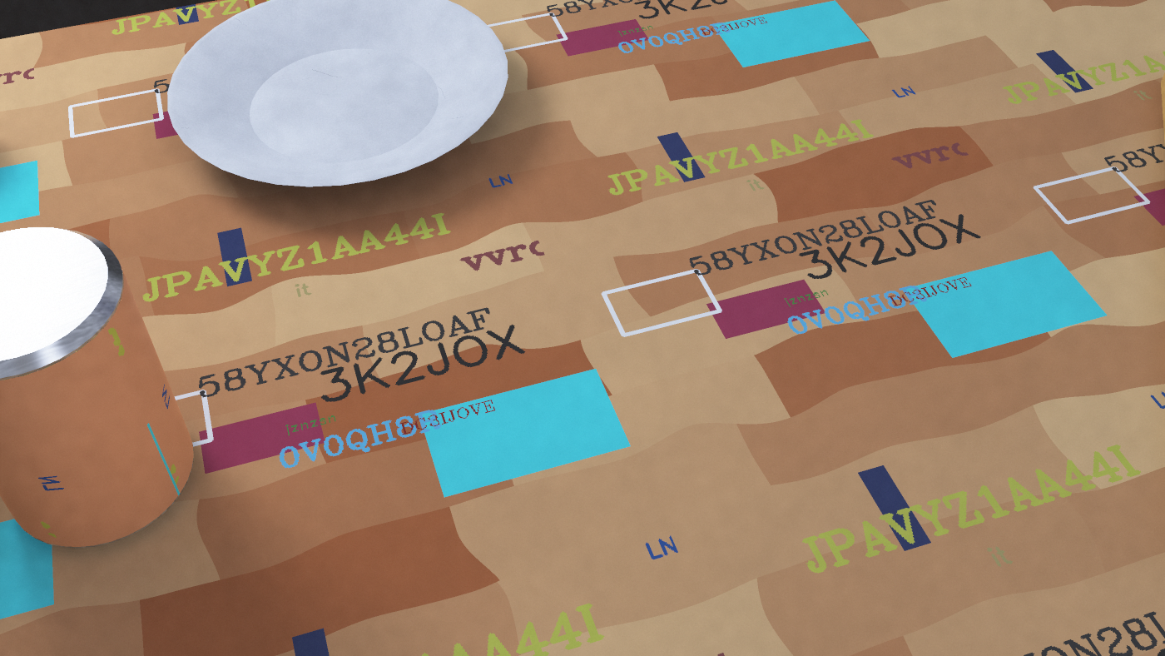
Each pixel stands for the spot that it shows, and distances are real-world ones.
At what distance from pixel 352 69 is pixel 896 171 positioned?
30.8 cm

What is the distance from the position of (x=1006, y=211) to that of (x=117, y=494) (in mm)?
435

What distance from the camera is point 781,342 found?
1.798 feet

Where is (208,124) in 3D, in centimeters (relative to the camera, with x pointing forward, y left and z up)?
(63.8, 19.8, 10.8)

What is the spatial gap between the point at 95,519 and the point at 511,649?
0.167 m

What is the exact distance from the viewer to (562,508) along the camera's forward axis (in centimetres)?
48.8

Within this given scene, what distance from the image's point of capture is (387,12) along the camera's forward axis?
70.8 centimetres

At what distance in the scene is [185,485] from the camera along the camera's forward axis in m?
0.492

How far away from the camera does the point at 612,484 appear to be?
0.496 metres

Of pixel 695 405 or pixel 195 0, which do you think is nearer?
pixel 695 405

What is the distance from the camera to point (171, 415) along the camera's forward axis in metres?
0.474

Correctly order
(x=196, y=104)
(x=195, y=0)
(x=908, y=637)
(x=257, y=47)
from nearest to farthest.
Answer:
(x=908, y=637), (x=196, y=104), (x=257, y=47), (x=195, y=0)

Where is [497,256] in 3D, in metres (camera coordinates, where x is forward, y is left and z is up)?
(0.588, 0.042, 0.035)

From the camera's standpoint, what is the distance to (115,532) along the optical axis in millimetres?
471

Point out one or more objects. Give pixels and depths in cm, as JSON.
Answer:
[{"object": "plate", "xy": [336, 88], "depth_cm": 67.5}]

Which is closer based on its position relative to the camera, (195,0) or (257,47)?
(257,47)

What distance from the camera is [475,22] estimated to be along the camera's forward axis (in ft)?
2.258

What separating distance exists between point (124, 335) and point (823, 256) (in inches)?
12.72
